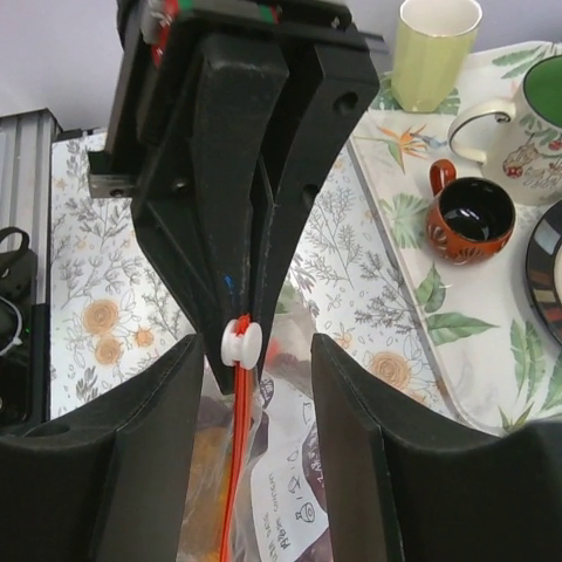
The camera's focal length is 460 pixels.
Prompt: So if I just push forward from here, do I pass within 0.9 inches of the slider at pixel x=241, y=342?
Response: Yes

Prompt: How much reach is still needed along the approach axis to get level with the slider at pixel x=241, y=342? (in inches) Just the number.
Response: 0.3

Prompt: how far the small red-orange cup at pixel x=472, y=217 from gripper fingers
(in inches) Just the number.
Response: 15.8

